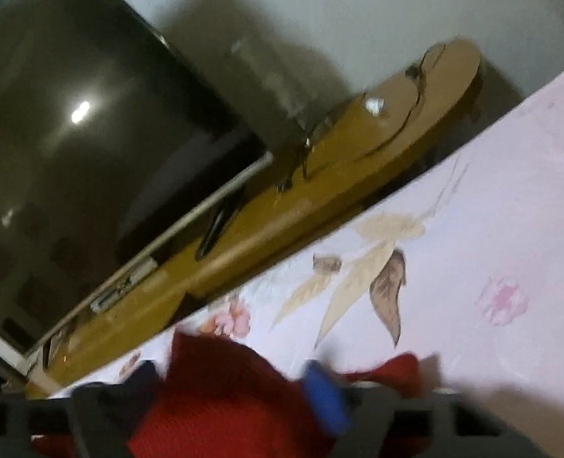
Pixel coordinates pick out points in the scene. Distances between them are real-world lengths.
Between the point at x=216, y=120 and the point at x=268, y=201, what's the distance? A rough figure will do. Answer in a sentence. That's roughly 19 centimeters.
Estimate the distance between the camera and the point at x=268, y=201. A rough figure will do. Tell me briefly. About 72 centimeters.
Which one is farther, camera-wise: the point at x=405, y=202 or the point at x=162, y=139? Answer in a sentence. It would be the point at x=162, y=139.
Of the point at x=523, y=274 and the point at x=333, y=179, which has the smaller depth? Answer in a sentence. The point at x=523, y=274 is closest.
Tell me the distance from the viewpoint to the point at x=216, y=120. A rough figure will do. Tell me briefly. Maybe 68 centimeters.
